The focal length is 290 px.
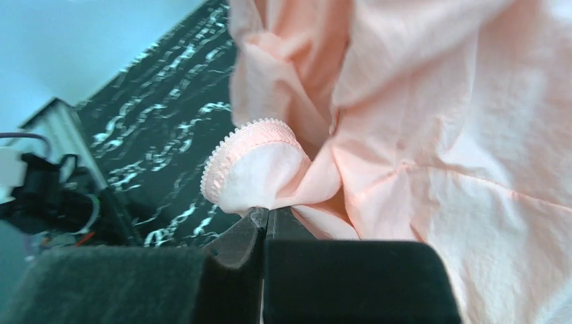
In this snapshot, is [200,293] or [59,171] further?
[59,171]

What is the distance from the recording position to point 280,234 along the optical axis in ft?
0.29

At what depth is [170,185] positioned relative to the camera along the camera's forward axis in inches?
17.84

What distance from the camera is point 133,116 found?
541 mm

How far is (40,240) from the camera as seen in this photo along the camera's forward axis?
18.89 inches

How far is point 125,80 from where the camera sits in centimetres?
59.2

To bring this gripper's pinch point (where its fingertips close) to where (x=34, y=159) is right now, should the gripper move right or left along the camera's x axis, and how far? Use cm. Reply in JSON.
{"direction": "left", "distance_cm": 31.4}

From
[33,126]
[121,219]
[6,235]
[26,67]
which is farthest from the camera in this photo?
[33,126]

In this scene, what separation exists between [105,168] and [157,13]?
0.36m

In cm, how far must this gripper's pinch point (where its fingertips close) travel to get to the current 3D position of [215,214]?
28.3

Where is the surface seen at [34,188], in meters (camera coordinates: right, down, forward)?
(-0.311, 0.029, 0.357)

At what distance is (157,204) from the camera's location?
446mm

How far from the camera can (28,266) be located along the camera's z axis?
463 mm

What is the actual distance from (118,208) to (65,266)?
0.50m

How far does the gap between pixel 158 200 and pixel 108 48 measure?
1.295 ft

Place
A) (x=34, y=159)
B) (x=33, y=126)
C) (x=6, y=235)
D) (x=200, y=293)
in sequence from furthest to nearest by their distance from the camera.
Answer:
1. (x=33, y=126)
2. (x=6, y=235)
3. (x=34, y=159)
4. (x=200, y=293)

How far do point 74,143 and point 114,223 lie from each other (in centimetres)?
21.9

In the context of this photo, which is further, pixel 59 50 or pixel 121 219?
pixel 59 50

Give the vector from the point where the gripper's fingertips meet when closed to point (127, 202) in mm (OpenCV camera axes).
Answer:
(-246, 42, 314)

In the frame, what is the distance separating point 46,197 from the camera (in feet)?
1.22

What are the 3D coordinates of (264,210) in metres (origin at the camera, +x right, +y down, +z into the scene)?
(-0.009, 0.018, 0.116)

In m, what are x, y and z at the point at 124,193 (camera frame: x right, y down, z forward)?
(-0.263, 0.046, 0.472)

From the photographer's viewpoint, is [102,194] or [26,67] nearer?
[102,194]

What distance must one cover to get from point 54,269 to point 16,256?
0.63 metres

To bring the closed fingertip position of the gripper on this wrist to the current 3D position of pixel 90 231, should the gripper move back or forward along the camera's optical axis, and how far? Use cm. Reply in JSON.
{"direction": "forward", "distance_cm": 30.0}

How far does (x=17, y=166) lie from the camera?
0.35 metres

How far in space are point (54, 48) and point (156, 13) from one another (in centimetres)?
20.9
